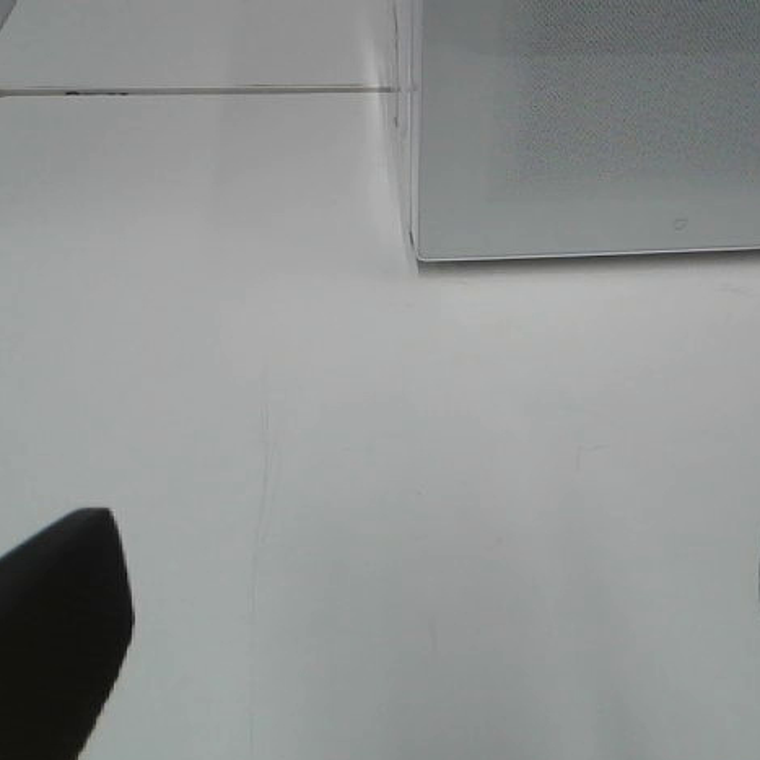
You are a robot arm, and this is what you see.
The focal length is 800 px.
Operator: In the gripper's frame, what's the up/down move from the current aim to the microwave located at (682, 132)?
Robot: The TCP, moving up or down in the tool frame to center on the microwave located at (682, 132), needs to go 2.7 cm up.
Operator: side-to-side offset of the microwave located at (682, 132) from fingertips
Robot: The side-to-side move that centers the gripper on the microwave located at (682, 132) is 14.0 cm right.
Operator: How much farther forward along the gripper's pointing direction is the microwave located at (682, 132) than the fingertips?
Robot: The microwave located at (682, 132) lies ahead of the gripper tips, along the gripper axis, by 38.0 cm.
